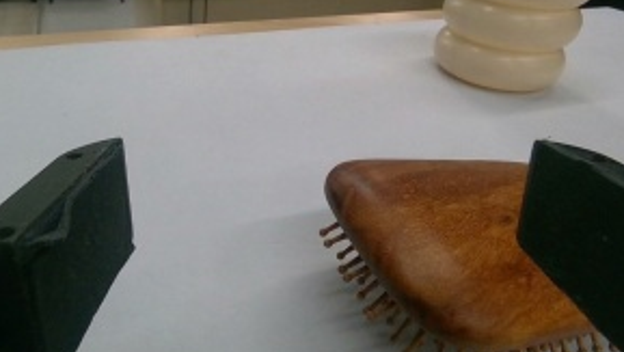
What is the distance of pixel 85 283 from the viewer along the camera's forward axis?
0.241 feet

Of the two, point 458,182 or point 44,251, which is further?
point 458,182

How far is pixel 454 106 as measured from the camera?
348 mm

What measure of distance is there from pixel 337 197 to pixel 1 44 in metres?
0.42

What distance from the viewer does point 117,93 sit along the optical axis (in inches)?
12.22

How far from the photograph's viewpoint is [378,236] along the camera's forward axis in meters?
0.14

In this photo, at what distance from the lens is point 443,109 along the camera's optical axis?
0.34m

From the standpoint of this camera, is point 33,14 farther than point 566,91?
Yes

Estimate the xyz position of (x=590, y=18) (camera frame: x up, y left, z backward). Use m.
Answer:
(0.200, -0.351, -0.609)

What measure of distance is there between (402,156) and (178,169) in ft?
0.43

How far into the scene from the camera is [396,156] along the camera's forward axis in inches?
11.05

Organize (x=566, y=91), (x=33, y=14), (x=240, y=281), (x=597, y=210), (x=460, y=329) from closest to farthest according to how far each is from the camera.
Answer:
(x=597, y=210), (x=460, y=329), (x=240, y=281), (x=566, y=91), (x=33, y=14)

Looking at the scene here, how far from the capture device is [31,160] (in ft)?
0.77

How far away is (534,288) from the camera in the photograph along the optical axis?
0.449 feet

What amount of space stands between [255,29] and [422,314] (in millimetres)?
446

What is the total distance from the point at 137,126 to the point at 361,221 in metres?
0.18

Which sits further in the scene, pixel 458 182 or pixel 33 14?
pixel 33 14

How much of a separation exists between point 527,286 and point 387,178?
52 mm

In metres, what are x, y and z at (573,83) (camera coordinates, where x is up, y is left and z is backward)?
(0.080, -0.222, -0.413)

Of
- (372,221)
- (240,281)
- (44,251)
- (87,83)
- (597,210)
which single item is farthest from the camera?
(87,83)

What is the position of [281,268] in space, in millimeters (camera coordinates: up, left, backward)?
(-38, 13, -194)

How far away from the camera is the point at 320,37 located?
0.45 m
